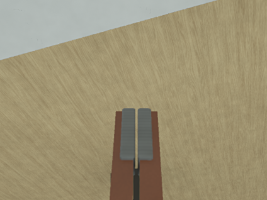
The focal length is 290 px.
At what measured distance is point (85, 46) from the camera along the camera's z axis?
1.237 meters

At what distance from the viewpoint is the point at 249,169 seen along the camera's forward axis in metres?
2.153

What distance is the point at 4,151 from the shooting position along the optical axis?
1847 mm

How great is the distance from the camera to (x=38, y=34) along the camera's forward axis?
425 mm

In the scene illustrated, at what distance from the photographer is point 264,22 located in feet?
3.866

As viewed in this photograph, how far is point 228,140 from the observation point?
1.849 m

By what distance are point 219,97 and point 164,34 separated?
526mm

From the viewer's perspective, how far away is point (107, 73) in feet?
4.477

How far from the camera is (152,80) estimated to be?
4.643 ft

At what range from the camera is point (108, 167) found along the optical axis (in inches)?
80.94

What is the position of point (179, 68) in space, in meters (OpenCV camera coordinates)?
(0.215, -0.148, 1.361)

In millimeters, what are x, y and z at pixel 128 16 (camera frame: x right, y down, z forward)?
(-7, -120, 407)

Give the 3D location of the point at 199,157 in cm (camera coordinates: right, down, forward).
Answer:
(44.6, 38.8, 199.6)
